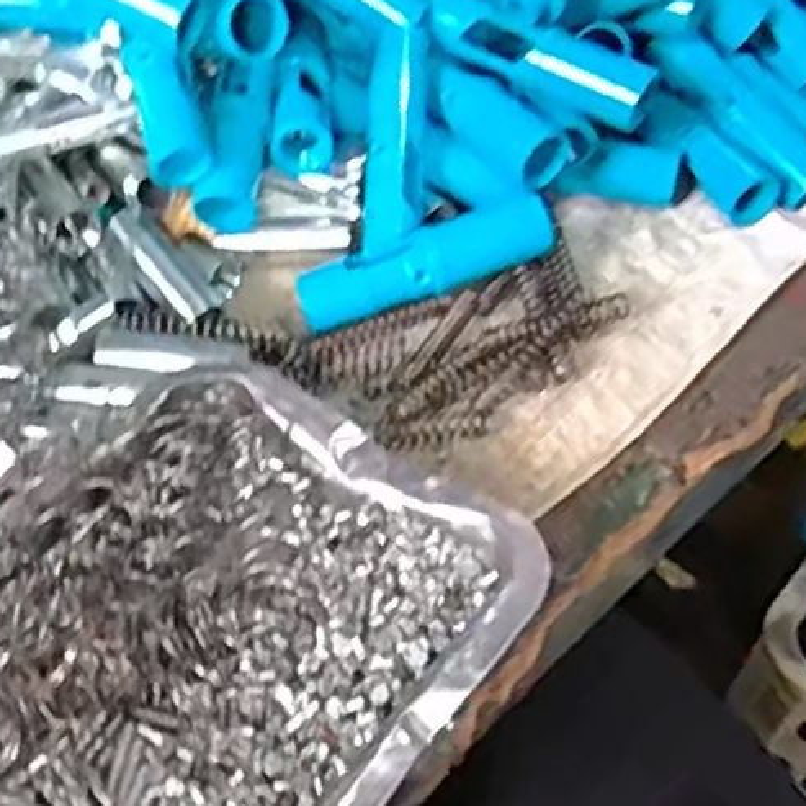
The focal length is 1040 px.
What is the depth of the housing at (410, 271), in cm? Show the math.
Endpoints: (299, 303), (554, 221)
Real size ≈ 12.5 cm
Size in the image = √((554 − 299)² + (303 − 221)²) = 268 px
Depth = focal length × real size / size in the image = 1040 × 12.5 / 268 = 48.5 cm
